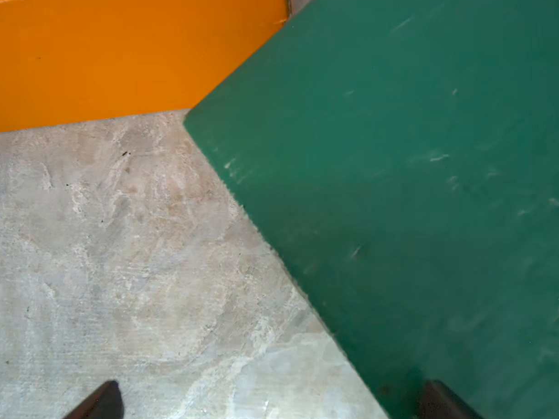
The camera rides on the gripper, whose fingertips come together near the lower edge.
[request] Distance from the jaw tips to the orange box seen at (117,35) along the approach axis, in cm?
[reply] 13.5 cm.
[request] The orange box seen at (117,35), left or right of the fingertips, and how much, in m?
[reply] Something like 0.092 m to the left.
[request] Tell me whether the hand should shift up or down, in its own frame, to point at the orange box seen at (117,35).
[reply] It's up in the gripper's frame.
